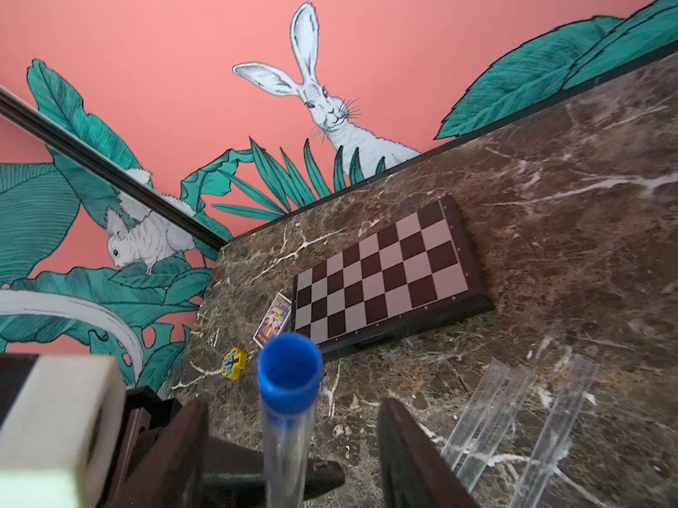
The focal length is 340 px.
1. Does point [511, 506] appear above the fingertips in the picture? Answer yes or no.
No
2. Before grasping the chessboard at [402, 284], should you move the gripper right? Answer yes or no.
Yes
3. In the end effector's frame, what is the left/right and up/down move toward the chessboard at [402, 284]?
Right by 137 millimeters, down by 168 millimeters
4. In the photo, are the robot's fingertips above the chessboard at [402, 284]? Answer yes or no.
No
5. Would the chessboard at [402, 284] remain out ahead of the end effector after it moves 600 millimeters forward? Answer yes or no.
No
